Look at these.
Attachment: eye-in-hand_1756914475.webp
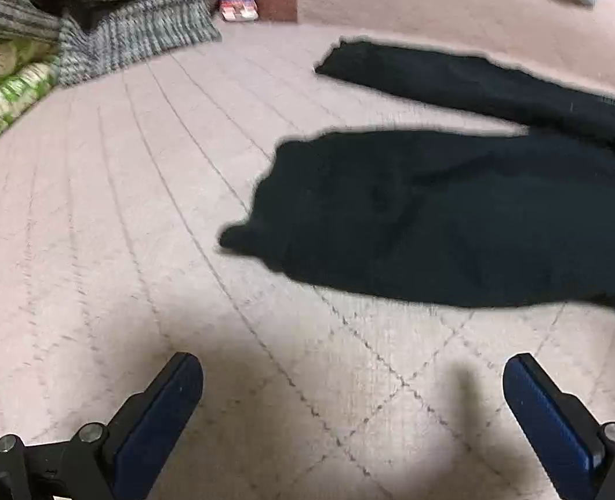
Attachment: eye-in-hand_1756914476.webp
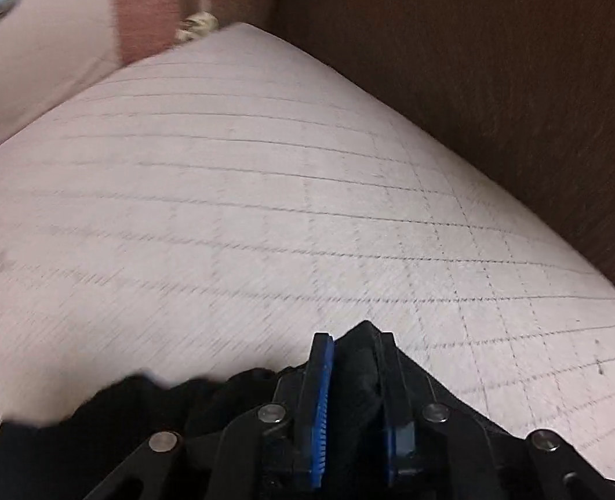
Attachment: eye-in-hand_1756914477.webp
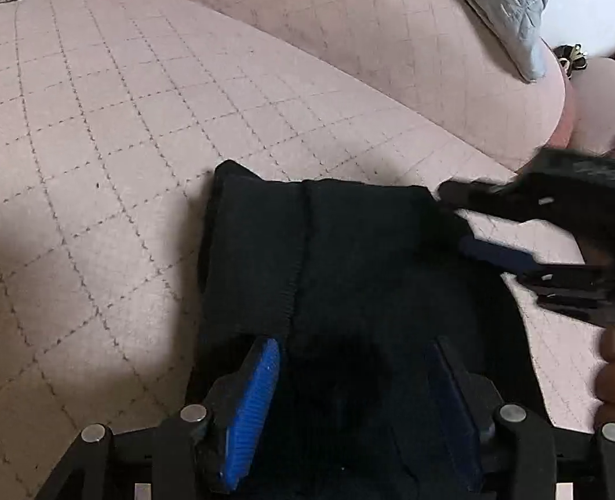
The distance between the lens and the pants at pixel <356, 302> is 14.8 cm.
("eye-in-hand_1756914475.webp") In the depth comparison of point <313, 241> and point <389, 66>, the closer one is point <313, 241>.
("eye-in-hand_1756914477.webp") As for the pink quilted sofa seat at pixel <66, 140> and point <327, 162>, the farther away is point <327, 162>.
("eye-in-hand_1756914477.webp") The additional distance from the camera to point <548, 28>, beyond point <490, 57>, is 17.0 cm.
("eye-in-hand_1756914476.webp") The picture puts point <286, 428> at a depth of 7.5 cm.
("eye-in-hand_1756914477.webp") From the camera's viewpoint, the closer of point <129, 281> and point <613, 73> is point <129, 281>.
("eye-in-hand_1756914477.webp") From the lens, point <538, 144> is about 48.3 cm away.
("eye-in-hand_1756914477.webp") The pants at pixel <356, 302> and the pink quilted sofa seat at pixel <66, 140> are 16.8 cm apart.
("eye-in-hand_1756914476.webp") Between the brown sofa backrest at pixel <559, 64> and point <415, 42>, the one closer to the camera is the brown sofa backrest at pixel <559, 64>.
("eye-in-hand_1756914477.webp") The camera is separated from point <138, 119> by 18.2 cm.
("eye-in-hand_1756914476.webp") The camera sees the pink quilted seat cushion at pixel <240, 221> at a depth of 25.9 cm.
